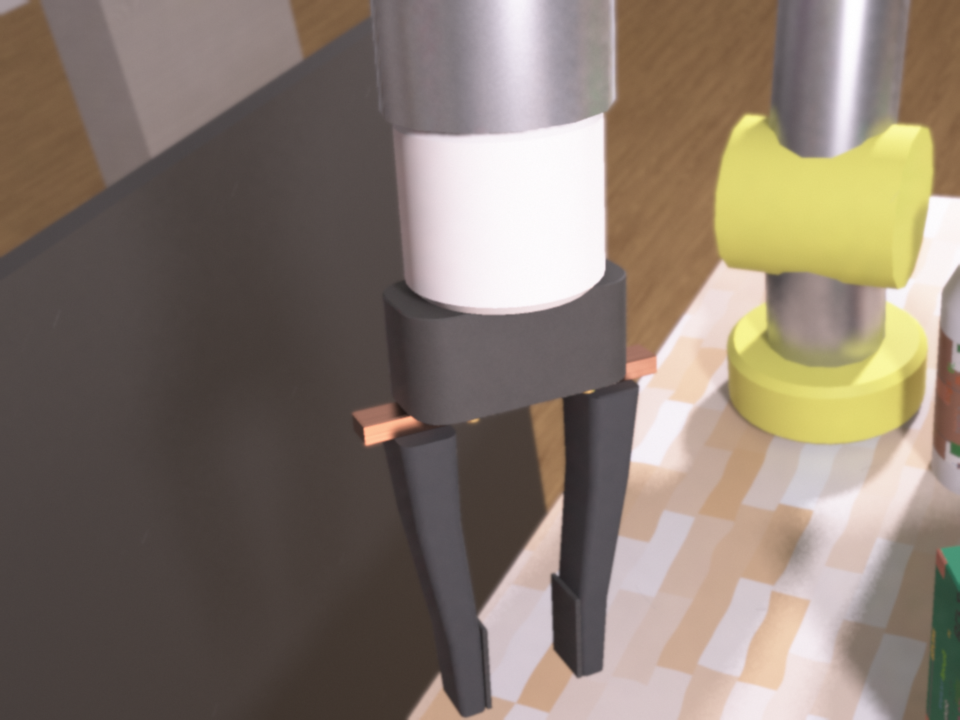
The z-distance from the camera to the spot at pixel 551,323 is 31.3 centimeters.
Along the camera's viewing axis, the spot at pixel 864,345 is 59.8 centimeters out.
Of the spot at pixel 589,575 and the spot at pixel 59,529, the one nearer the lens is the spot at pixel 589,575.
